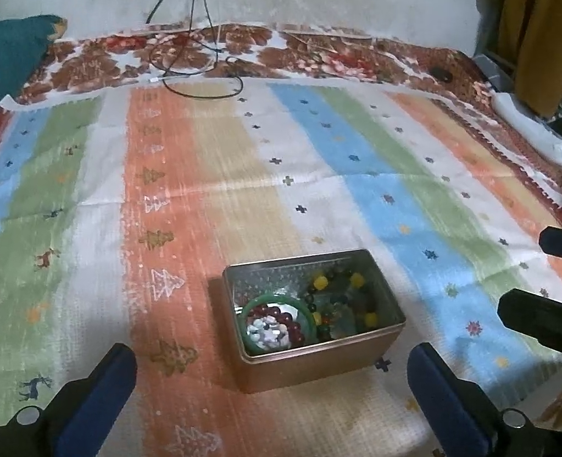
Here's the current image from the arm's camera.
How far apart, point to point, are pixel [233, 214] and pixel [541, 101]? Answer in cm. Answer: around 112.2 cm
does pixel [319, 261] sit closer to the lens than pixel [439, 27] does Answer: yes
depth check: pixel [541, 101] vs pixel [493, 284], which is farther Answer: pixel [541, 101]
Pixel [493, 284] to pixel [439, 27], how far? Answer in cm. Answer: around 120.7 cm
Pixel [414, 88] is how far from pixel [412, 201]? Answer in cm. Answer: around 65.0 cm
Can you tell me whether pixel [414, 88] or pixel [412, 201] is closer to the camera? Answer: pixel [412, 201]
Let me know the depth of pixel [233, 214]. Answer in cm. Answer: around 42.3 cm
